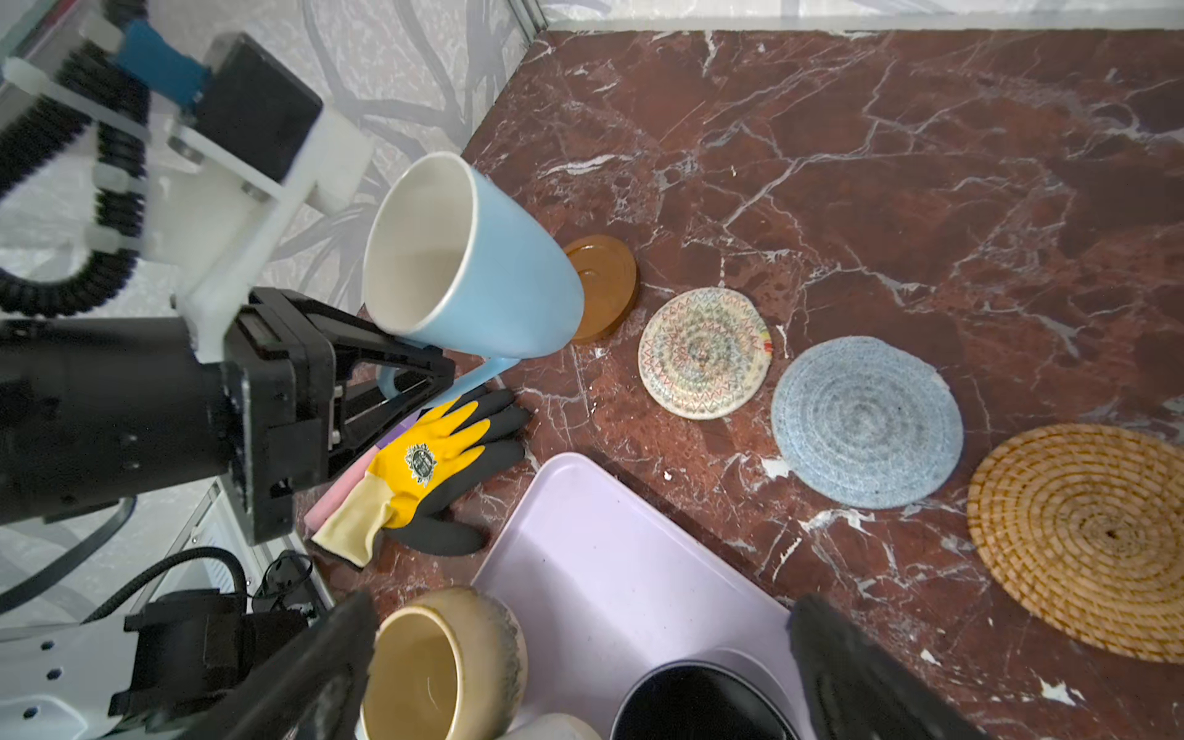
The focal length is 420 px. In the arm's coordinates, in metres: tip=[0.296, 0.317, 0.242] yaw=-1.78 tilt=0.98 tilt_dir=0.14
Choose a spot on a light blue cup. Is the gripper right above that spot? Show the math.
Light blue cup: at (470, 281)
Going straight down, the gripper lands at: (725, 585)
Error right in the picture ≈ -0.058 m
Error up in the picture ≈ 0.114 m
Picture right, in the arm's axes = (cos(yaw), sin(yaw)) = (cos(-1.78), sin(-1.78)) = (-0.208, -0.978)
Picture up, in the arm's axes = (-sin(yaw), cos(yaw)) = (0.978, -0.208)
Move = error right * picture right + error up * picture up = -0.058 * (-0.208, -0.978) + 0.114 * (0.978, -0.208) = (0.124, 0.033) m
New position = tip + move = (0.296, 0.317) + (0.124, 0.033) = (0.420, 0.350) m
Length of the move = sqrt(0.124^2 + 0.033^2) = 0.128 m
Lined up (within 0.02 m)? 0.128 >= 0.02, so no
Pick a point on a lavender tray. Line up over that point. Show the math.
Lavender tray: at (622, 597)
Going straight down, the gripper lands at: (725, 585)
Error right in the picture ≈ -0.074 m
Error up in the picture ≈ -0.008 m
Picture right, in the arm's axes = (cos(yaw), sin(yaw)) = (cos(-1.78), sin(-1.78)) = (-0.208, -0.978)
Picture up, in the arm's axes = (-sin(yaw), cos(yaw)) = (0.978, -0.208)
Move = error right * picture right + error up * picture up = -0.074 * (-0.208, -0.978) + (-0.008) * (0.978, -0.208) = (0.008, 0.074) m
New position = tip + move = (0.296, 0.317) + (0.008, 0.074) = (0.304, 0.391) m
Length of the move = sqrt(0.008^2 + 0.074^2) = 0.074 m
Lined up before moving (within 0.02 m)? 0.074 >= 0.02, so no
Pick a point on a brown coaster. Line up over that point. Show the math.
Brown coaster: at (602, 258)
Going straight down, the gripper lands at: (725, 585)
Error right in the picture ≈ -0.074 m
Error up in the picture ≈ 0.274 m
Picture right, in the arm's axes = (cos(yaw), sin(yaw)) = (cos(-1.78), sin(-1.78)) = (-0.208, -0.978)
Picture up, in the arm's axes = (-sin(yaw), cos(yaw)) = (0.978, -0.208)
Move = error right * picture right + error up * picture up = -0.074 * (-0.208, -0.978) + 0.274 * (0.978, -0.208) = (0.283, 0.015) m
New position = tip + move = (0.296, 0.317) + (0.283, 0.015) = (0.579, 0.332) m
Length of the move = sqrt(0.283^2 + 0.015^2) = 0.283 m
Lined up before moving (within 0.02 m)? 0.283 >= 0.02, so no
